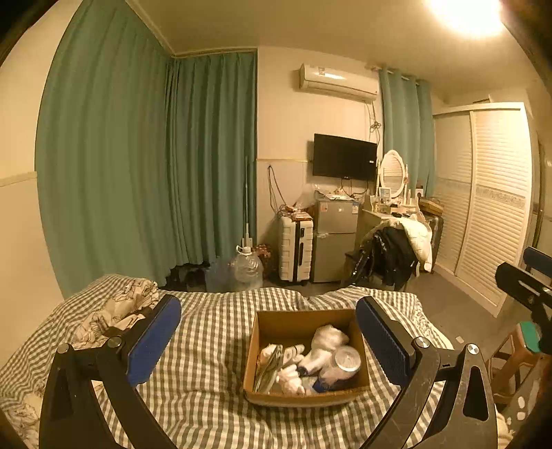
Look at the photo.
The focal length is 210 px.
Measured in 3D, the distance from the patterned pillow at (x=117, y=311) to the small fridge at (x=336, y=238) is 181 cm.
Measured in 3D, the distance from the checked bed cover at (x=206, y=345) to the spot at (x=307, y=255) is 156 cm.
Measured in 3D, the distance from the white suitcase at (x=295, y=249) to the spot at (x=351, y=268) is 55 cm.
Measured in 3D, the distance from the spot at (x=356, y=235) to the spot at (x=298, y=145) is 106 cm.
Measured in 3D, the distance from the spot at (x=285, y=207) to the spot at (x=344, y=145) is 91 cm.
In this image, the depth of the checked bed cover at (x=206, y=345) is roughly 41 cm.
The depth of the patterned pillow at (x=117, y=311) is 45 cm.
